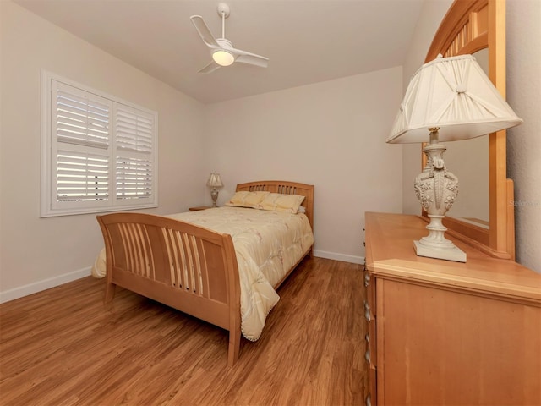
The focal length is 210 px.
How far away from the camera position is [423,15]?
1816 millimetres

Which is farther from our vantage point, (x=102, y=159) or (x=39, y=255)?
(x=102, y=159)

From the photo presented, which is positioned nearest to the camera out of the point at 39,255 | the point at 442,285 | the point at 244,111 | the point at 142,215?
the point at 442,285

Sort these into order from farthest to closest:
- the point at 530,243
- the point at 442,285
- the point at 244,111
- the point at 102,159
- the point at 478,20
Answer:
the point at 244,111 > the point at 102,159 > the point at 478,20 > the point at 530,243 > the point at 442,285

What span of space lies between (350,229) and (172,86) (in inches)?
140

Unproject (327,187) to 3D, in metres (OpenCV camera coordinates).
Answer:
(0.85, -0.23, 3.06)

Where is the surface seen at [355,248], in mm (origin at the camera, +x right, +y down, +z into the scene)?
(1207, 642, 2914)

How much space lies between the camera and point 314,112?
3.10m

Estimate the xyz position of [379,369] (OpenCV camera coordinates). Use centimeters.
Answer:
(35, 52, 65)

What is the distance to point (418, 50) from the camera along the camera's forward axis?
75.5 inches

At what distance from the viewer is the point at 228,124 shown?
3.80 meters

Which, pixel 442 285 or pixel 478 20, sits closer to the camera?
pixel 442 285

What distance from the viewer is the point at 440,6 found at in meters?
1.43

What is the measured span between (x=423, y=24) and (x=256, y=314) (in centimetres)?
272

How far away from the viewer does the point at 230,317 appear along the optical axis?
1192 millimetres

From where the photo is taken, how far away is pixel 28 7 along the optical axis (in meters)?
1.88

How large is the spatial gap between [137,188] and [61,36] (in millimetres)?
1728

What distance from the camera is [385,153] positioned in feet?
8.91

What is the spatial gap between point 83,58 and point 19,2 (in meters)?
0.52

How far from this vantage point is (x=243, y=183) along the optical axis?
362 cm

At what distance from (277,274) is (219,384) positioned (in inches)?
32.6

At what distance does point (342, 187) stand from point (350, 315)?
1.76 m

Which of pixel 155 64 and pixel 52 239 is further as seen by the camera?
pixel 155 64
